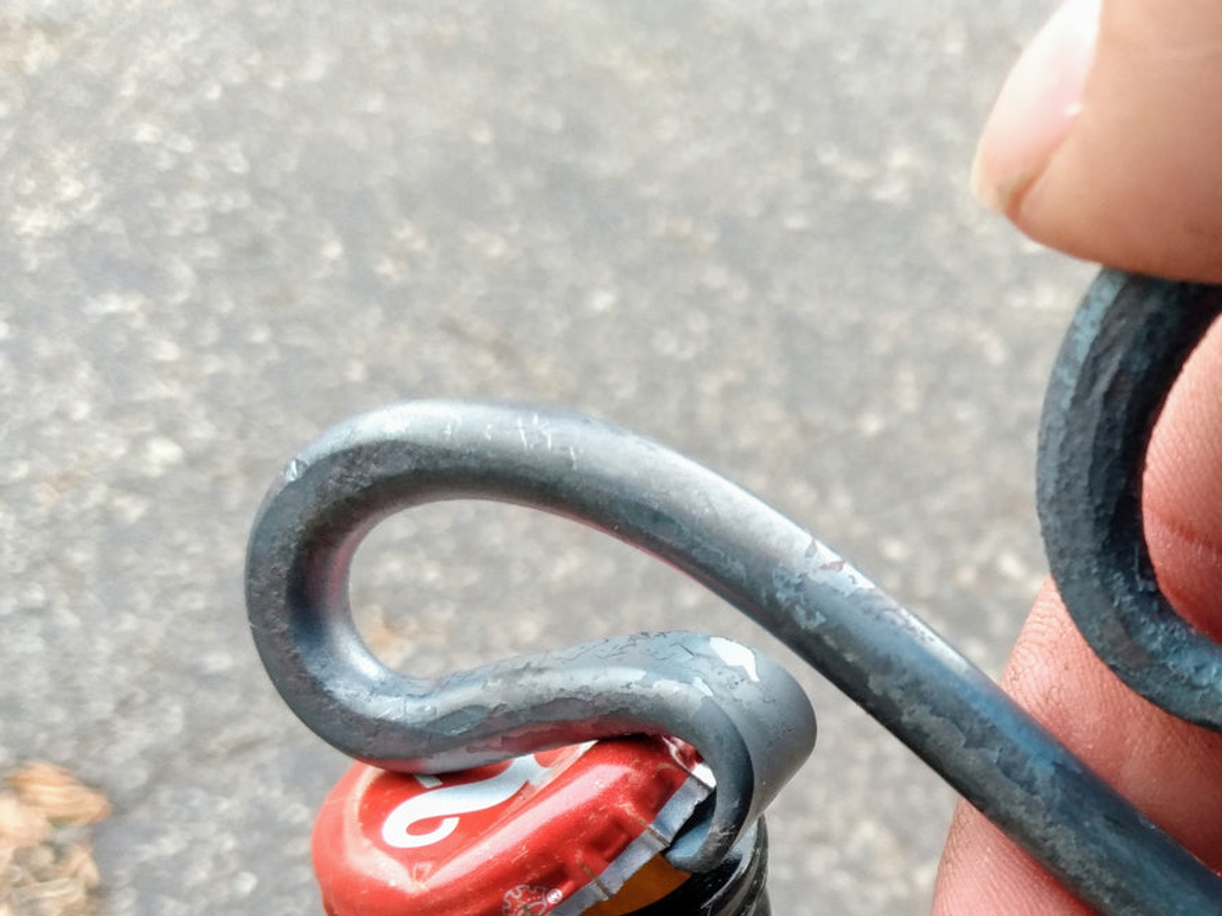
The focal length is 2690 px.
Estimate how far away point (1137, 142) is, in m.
0.193
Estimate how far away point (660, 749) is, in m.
0.194
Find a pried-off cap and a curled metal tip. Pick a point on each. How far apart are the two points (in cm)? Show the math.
Pried-off cap: at (494, 852), depth ≈ 18.8 cm
Curled metal tip: at (1119, 558), depth ≈ 20.6 cm
Difference in the image plane ≈ 5.0 cm
Depth difference = 20.6 − 18.8 = 1.8 cm
Distance = √(difference in the image plane² + depth difference²) = √(5.0² + 1.8²) = 5.3 cm
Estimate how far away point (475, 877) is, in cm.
18.8
